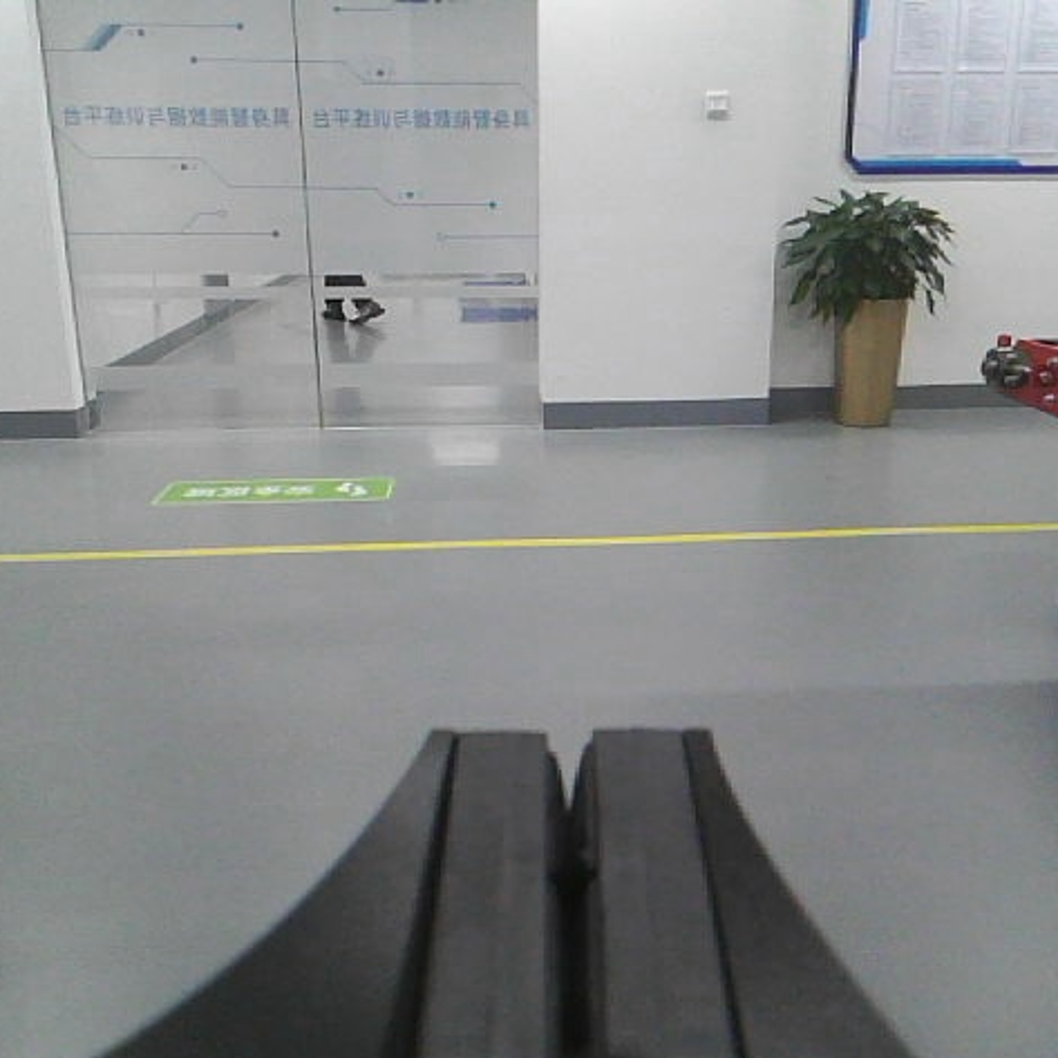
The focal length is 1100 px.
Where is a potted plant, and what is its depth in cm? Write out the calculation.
Location: (871, 247)
Edge pixels: (839, 421), (874, 193)
Apparent size = sqrt((874 - 839)^2 + (421 - 193)^2) = 231 px
Real size ≈ 87.8 cm
Depth = focal length * real size / apparent size = 1100 * 87.8 / 231 = 418.1 cm
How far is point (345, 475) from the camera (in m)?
3.723
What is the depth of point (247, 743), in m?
1.991
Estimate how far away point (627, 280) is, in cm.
424.2
